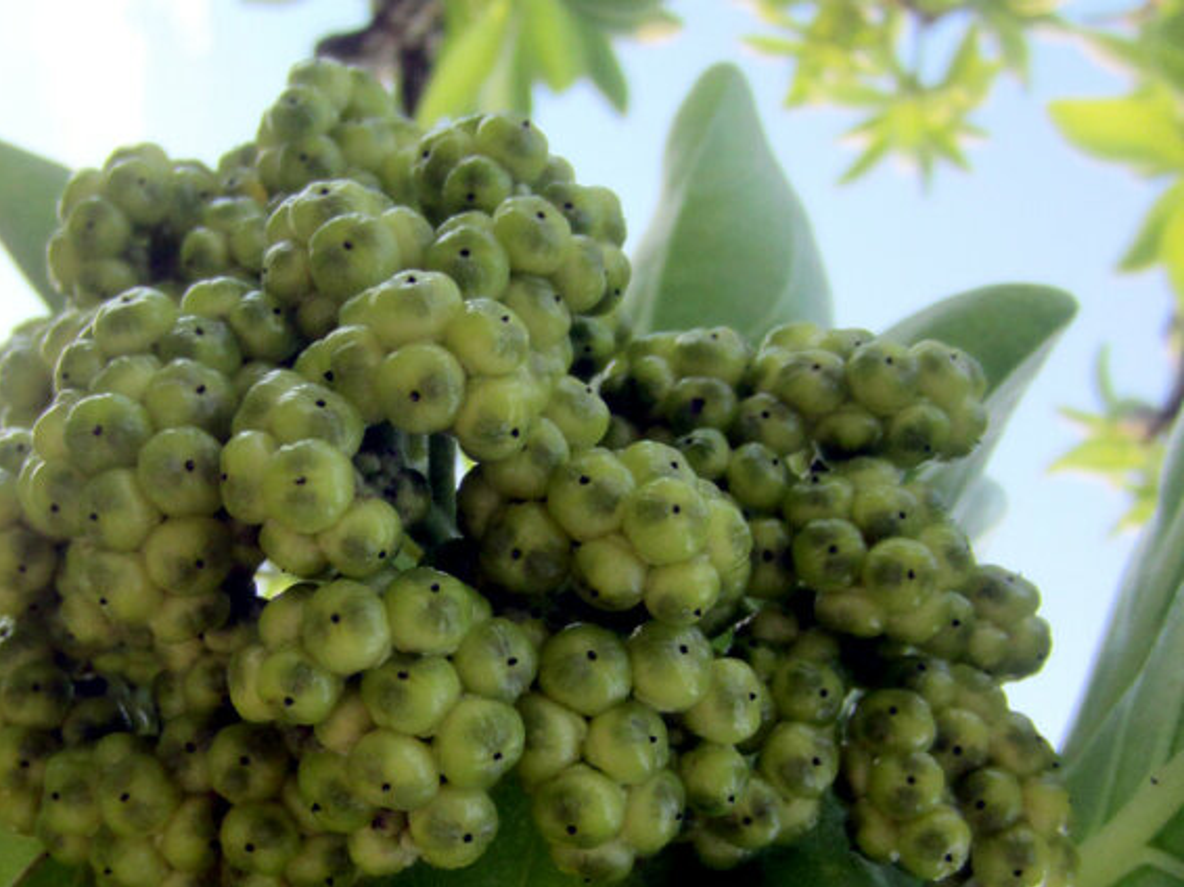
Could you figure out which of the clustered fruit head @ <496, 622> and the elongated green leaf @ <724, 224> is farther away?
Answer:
the elongated green leaf
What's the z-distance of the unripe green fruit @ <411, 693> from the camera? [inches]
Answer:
4.5 inches
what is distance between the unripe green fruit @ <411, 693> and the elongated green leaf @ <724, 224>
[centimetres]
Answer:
8.0 centimetres
